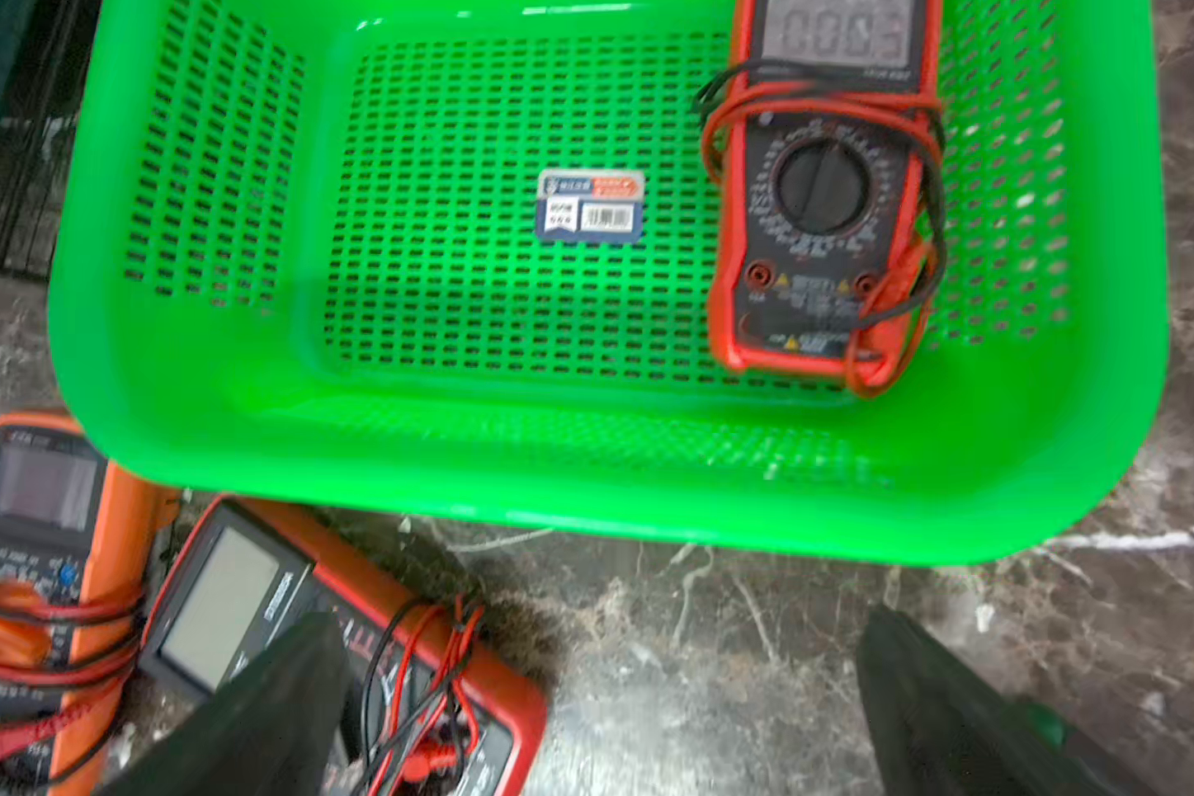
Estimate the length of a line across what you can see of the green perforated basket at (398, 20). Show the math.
True size ~ 37.0 cm
Edges: (68, 197), (1160, 197)
Size in pixels = 1160 - 68 = 1092 px
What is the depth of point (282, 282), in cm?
28.4
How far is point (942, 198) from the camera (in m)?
0.209
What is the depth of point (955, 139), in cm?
22.9
